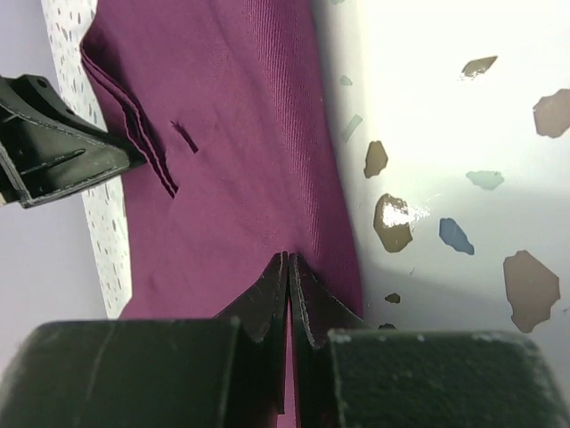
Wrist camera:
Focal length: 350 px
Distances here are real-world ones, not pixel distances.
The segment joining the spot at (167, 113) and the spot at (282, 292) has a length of 17.1 centimetres.
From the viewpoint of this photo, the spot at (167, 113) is 22.5 centimetres away.
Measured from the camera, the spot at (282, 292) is 10.3 centimetres away.
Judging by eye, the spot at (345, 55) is 11.1 centimetres from the camera.
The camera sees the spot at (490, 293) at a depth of 9.2 centimetres.
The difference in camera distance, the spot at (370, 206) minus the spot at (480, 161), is 3.1 centimetres.
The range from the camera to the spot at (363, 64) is 10.7 centimetres.
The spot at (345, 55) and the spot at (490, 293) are 8.3 centimetres apart.
